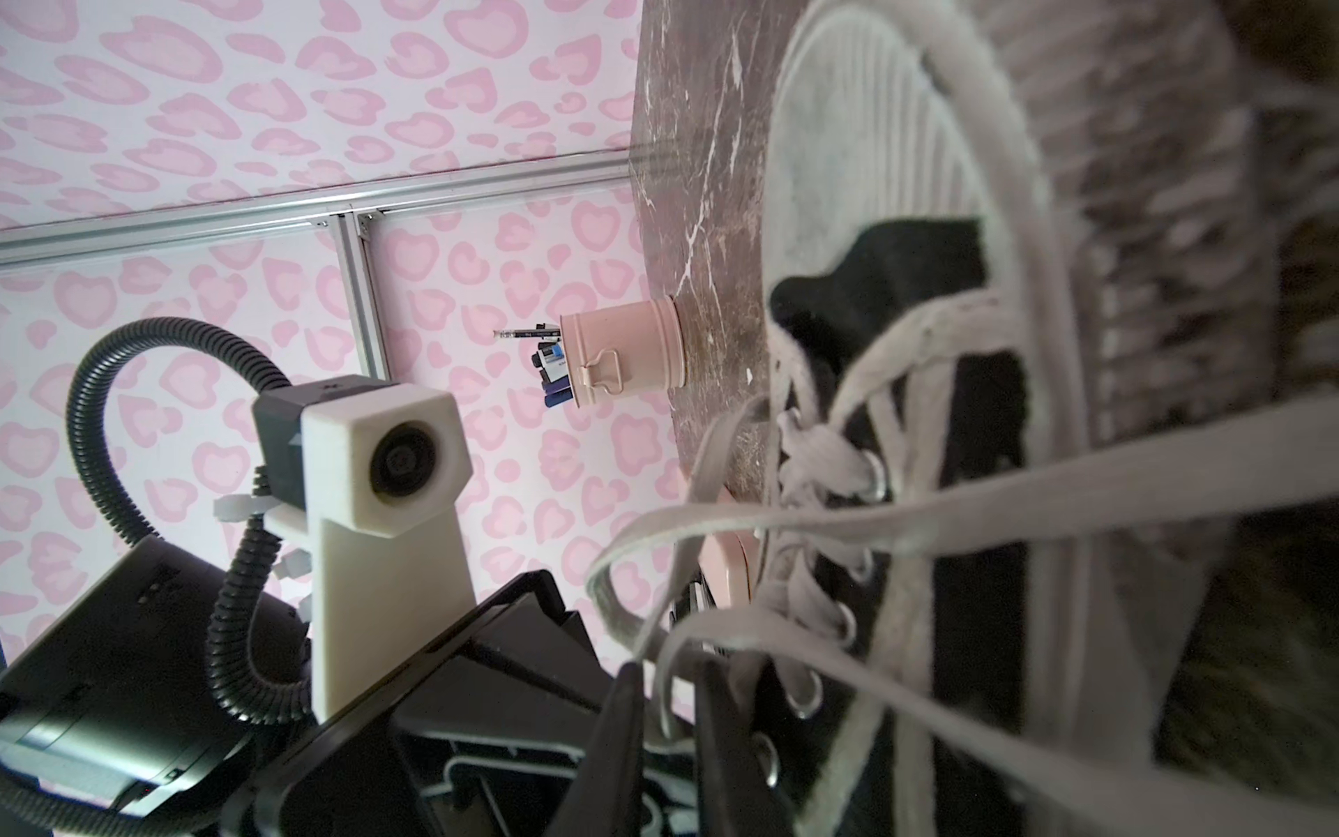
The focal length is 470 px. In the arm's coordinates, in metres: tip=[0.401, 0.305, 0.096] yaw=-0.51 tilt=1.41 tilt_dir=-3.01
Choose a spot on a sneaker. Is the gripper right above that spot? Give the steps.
Sneaker: at (1020, 291)
Going straight down, the gripper lands at: (754, 665)
Offset right in the image ≈ -0.032 m, ignoring height (the point only appears right of the landing spot because of the viewpoint)
Offset up in the image ≈ 0.063 m
Image right, in the arm's axes = (cos(yaw), sin(yaw)) = (cos(-0.51), sin(-0.51)) = (0.873, -0.488)
Image up, in the arm's axes = (-sin(yaw), cos(yaw)) = (0.488, 0.873)
Move = offset right * image right + offset up * image up = -0.032 * (0.873, -0.488) + 0.063 * (0.488, 0.873) = (0.003, 0.071) m
Target = tip + move = (0.401, 0.305) + (0.003, 0.071) = (0.404, 0.376) m
Distance to move = sqrt(0.003^2 + 0.071^2) = 0.071 m
Lined up (within 0.02 m)? 0.071 >= 0.02, so no
